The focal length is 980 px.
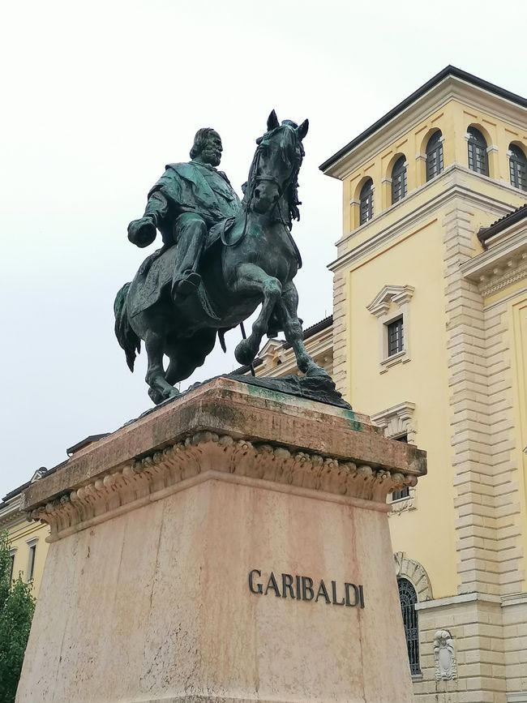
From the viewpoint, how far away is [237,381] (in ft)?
20.1

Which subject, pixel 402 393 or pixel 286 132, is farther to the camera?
pixel 402 393

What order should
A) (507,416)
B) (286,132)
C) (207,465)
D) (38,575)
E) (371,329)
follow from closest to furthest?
1. (207,465)
2. (286,132)
3. (507,416)
4. (371,329)
5. (38,575)

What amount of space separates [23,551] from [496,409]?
30.2 meters

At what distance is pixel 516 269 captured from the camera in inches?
1094

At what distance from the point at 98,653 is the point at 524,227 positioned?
2294 centimetres

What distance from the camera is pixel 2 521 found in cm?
5178

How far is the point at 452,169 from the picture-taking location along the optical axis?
1198 inches

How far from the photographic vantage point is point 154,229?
7406 mm

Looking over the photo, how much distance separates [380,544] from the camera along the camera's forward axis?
6289 millimetres

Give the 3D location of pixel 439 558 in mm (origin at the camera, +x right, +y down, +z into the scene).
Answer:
(4907, 5779, 27266)

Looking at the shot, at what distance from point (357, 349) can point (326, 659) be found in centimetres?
2707

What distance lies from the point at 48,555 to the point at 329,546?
235cm

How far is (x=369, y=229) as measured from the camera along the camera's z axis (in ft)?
112

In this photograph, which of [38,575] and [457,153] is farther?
[38,575]

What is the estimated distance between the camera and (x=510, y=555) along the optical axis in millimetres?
26281

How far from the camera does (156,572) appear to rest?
5.75m

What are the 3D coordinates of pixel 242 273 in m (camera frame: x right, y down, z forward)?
(-0.15, -0.54, 6.81)

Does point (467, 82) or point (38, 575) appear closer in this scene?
point (467, 82)

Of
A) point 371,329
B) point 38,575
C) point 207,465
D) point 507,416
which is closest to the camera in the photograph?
point 207,465

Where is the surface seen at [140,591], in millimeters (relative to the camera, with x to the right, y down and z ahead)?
(-736, 1438, 5844)

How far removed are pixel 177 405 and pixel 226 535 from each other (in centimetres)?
100

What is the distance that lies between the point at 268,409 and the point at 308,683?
1.60 meters
